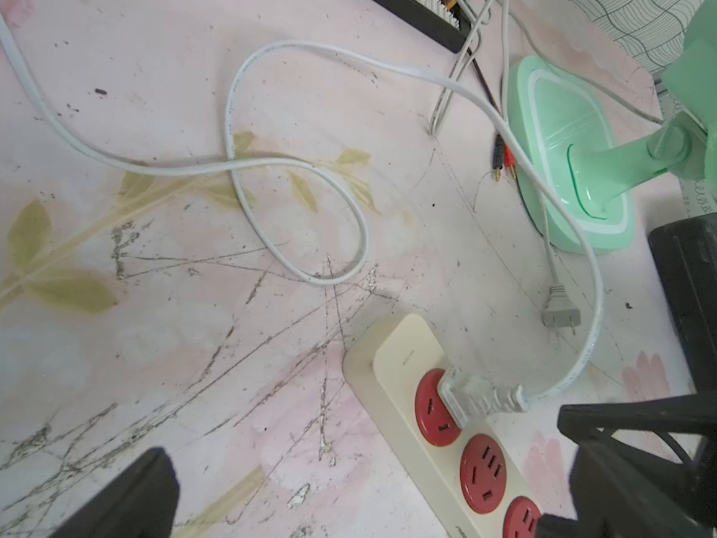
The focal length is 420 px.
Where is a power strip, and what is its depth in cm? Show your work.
Position in the image: (393, 362)
Endpoints: (428, 502), (507, 453)
Size in pixels = sqrt((507 - 428)**2 + (502 - 453)**2) = 93 px
Real size ~ 5.2 cm
Depth = focal length * real size / size in pixels = 420 * 5.2 / 93 = 23.5 cm
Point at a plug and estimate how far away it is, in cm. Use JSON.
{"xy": [559, 316], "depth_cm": 35.4}
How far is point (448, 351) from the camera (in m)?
0.281
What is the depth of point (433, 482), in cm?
22.3
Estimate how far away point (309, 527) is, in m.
0.200
